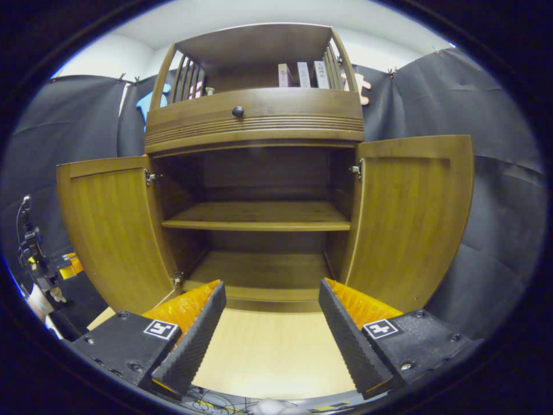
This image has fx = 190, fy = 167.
What's the depth to the spot at (115, 181)?
A) 657 mm B) 1360 mm C) 153 mm D) 317 mm
D
The spot at (127, 294) — depth?
A) 317 mm B) 177 mm
A
Compute the depth of the spot at (284, 346) in camera coordinates.
A) 93 mm B) 191 mm C) 392 mm D) 45 mm
C
Camera-to-spot at (274, 128) range?
A) 382 mm B) 43 mm C) 185 mm D) 89 mm
A
What depth does the camera see the spot at (382, 122) at?
A) 583 mm B) 881 mm C) 1329 mm D) 386 mm
B
